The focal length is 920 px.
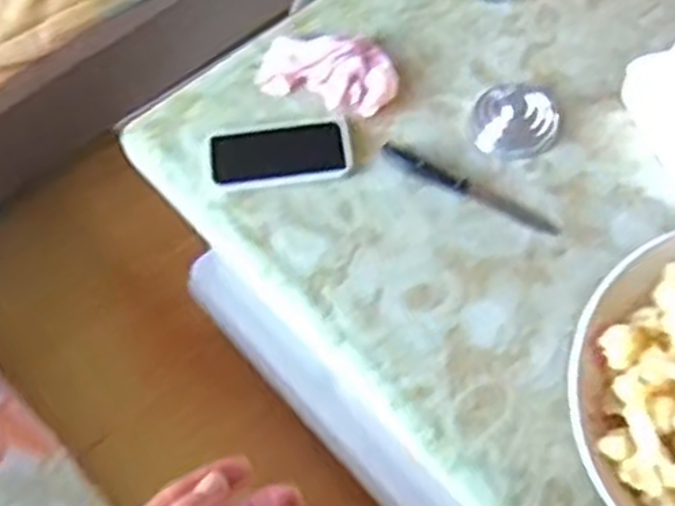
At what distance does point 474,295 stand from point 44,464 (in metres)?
0.493

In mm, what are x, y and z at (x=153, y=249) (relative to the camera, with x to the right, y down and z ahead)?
(-320, -6, 1622)

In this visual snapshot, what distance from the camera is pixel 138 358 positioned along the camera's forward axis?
156.3 centimetres

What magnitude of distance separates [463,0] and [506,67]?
0.354ft

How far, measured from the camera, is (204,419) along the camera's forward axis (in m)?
1.491

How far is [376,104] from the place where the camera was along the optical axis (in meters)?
1.063

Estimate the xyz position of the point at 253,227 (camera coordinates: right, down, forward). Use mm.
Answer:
(-91, -28, 1016)

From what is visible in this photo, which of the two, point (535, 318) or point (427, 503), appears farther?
point (427, 503)

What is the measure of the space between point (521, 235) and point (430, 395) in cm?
21.0

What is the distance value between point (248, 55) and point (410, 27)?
20.4cm

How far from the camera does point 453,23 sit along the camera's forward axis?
3.707 ft

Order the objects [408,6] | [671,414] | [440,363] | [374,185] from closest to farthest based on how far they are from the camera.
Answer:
1. [671,414]
2. [440,363]
3. [374,185]
4. [408,6]

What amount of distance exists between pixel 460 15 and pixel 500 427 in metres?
0.528

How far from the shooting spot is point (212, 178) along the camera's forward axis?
102.9 centimetres

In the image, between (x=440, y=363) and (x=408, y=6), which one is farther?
(x=408, y=6)

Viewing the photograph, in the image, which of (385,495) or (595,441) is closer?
(595,441)

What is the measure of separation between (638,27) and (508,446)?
0.573 metres

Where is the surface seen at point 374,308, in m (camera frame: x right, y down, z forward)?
(0.040, 0.058, 0.958)

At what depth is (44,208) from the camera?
65.11 inches

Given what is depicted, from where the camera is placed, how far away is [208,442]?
1.467 metres

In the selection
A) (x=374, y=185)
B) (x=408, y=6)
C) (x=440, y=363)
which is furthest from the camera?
(x=408, y=6)

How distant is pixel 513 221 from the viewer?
0.990 meters

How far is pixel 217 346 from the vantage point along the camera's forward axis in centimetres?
155.6
